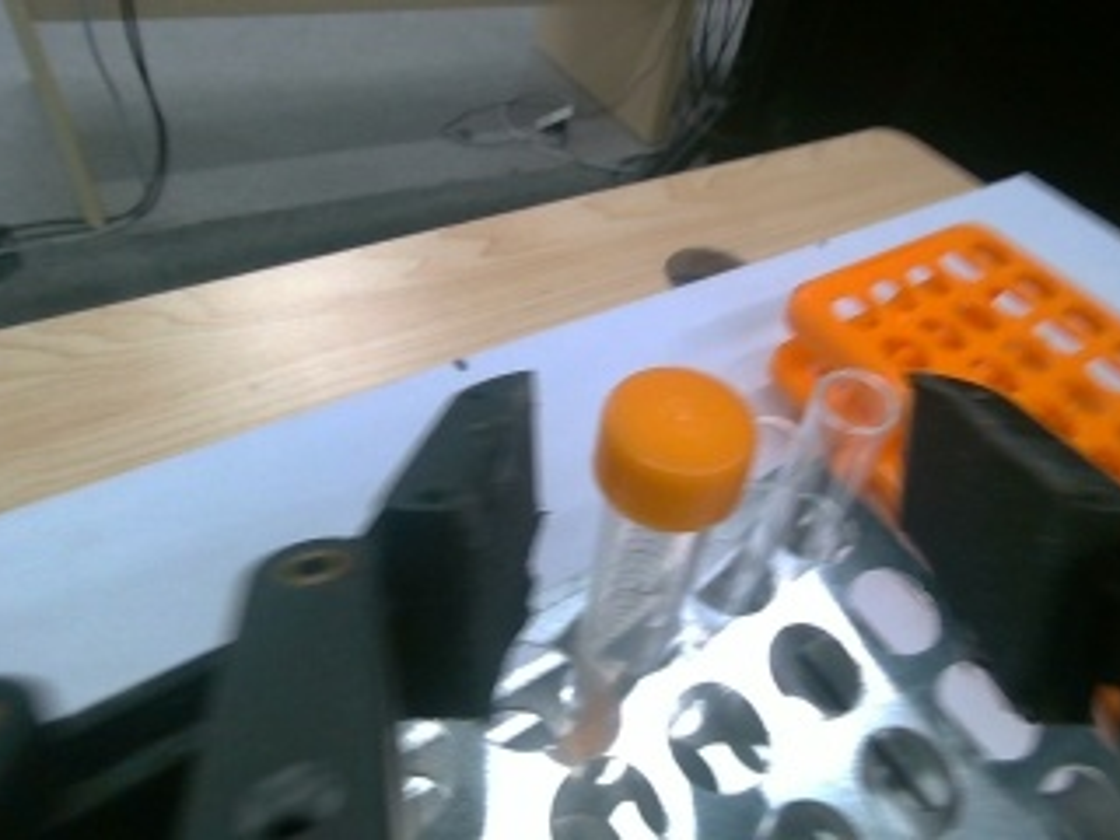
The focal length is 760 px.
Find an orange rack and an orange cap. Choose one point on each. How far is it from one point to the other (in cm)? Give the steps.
Orange rack: at (950, 306), depth ~ 27.5 cm
Orange cap: at (673, 460), depth ~ 9.4 cm
Offset in the image plane ~ 11.7 cm
Depth offset = 27.5 - 9.4 = 18.1 cm
Straight-line distance = sqrt(offset in the image plane**2 + depth offset**2) = sqrt(11.7**2 + 18.1**2) = 21.6 cm
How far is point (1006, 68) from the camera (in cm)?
108.1
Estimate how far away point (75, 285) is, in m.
1.200
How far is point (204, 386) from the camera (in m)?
0.272
